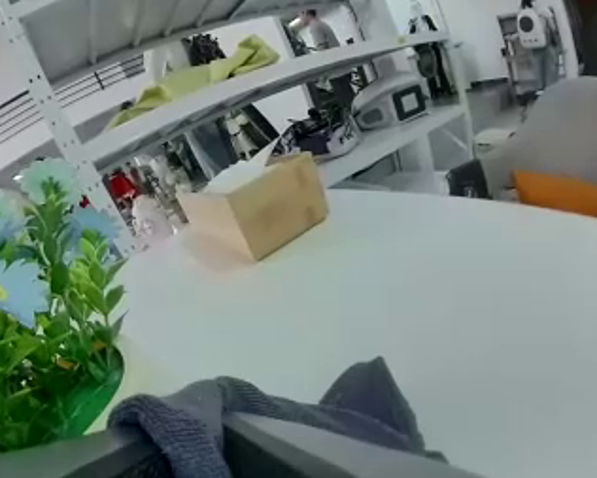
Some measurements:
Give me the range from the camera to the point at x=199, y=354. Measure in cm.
20.6 centimeters
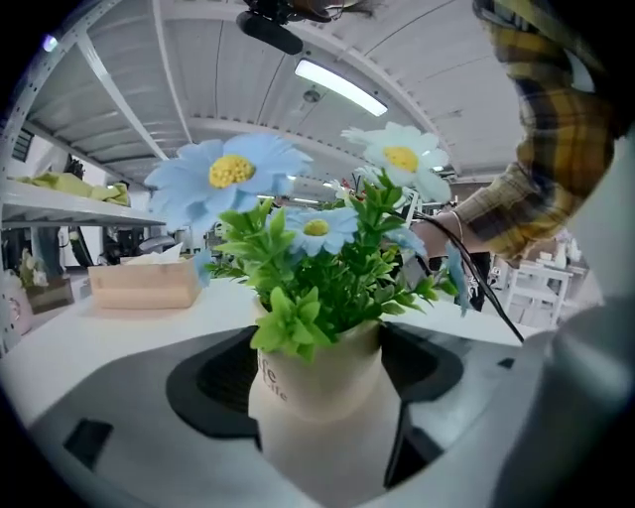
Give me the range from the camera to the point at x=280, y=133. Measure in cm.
238.5 centimeters
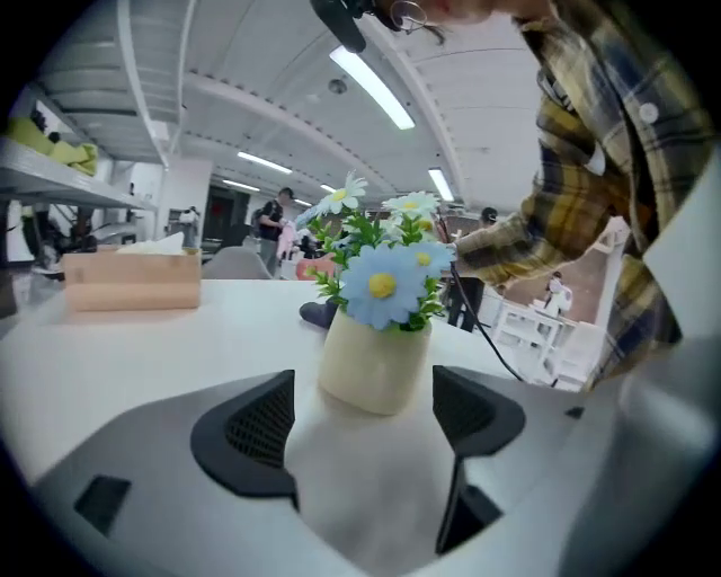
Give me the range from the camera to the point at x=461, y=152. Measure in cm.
211.3 centimeters
